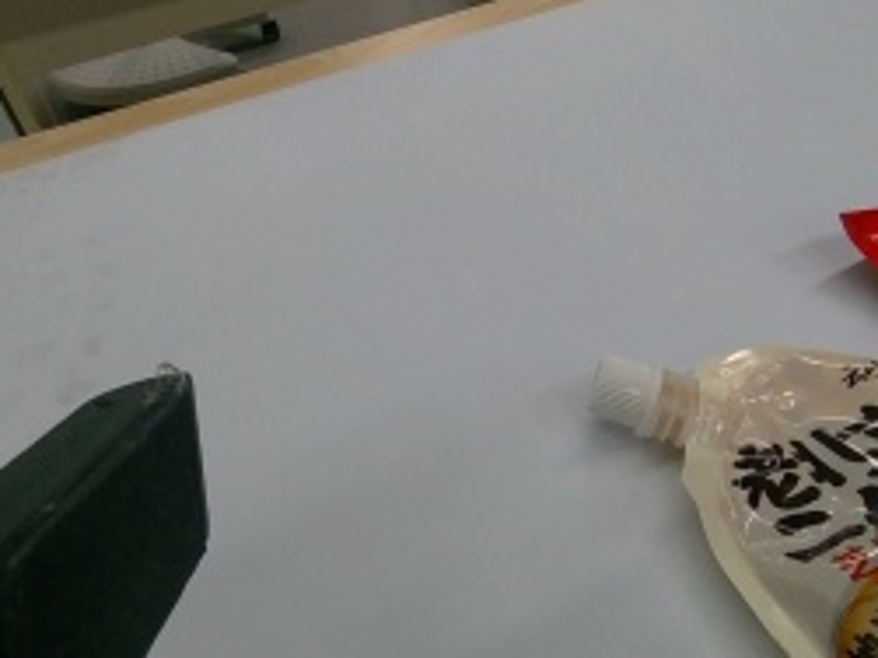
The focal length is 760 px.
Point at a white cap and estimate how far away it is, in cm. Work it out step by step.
Location: (624, 383)
Endpoints: (592, 386), (660, 403)
Apparent size = √((660 - 592)² + (403 - 386)²) = 70 px
Real size ≈ 1.8 cm
Distance from the camera = focal length × real size / apparent size = 760 × 1.8 / 70 = 19.5 cm
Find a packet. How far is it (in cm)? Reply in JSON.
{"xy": [781, 418], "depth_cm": 20.6}
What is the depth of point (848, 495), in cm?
18.5
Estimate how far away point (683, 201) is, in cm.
29.5
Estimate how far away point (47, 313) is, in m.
0.281
